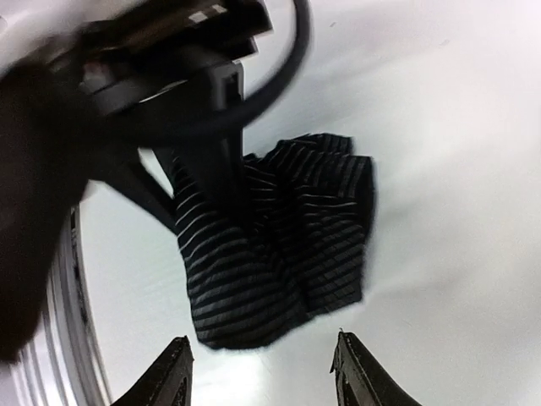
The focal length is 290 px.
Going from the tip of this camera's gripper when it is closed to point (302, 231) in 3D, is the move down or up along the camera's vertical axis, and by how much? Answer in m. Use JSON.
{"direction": "up", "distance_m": 0.039}

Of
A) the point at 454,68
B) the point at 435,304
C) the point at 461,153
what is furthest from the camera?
the point at 454,68

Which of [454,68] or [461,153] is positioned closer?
[461,153]

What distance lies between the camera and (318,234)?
134mm

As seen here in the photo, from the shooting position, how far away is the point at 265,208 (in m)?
0.138

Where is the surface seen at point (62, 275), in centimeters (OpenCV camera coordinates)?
(-16.2, 5.8, 19.0)

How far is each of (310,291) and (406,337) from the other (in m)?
0.060

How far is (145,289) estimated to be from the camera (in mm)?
173

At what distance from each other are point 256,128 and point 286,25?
0.115 metres

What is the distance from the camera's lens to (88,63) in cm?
7.4

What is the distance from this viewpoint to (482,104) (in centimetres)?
15.9

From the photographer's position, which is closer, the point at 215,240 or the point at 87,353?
the point at 215,240

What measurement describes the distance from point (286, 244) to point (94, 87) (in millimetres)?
102

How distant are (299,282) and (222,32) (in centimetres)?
10.6

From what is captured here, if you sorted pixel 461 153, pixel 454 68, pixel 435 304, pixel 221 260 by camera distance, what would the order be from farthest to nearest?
pixel 454 68
pixel 461 153
pixel 435 304
pixel 221 260

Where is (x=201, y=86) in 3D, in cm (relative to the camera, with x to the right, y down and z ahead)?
(-1.9, -3.4, 8.0)

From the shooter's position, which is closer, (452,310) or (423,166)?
(452,310)

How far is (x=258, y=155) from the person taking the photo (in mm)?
185

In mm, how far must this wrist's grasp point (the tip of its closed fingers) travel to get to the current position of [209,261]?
40

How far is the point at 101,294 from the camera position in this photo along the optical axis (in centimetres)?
18.0

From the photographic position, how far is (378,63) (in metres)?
0.190

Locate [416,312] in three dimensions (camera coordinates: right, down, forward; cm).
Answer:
(8.0, 5.7, 13.1)

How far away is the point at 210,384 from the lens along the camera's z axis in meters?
0.144

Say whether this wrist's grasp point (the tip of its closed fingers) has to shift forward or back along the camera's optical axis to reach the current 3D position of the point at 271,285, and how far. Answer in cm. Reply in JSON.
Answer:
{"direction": "forward", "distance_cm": 2.2}

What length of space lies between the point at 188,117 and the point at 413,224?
0.424 ft

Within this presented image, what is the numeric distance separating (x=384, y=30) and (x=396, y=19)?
0.024 metres

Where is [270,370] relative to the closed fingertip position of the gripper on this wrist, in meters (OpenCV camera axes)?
(0.004, 0.038, 0.046)
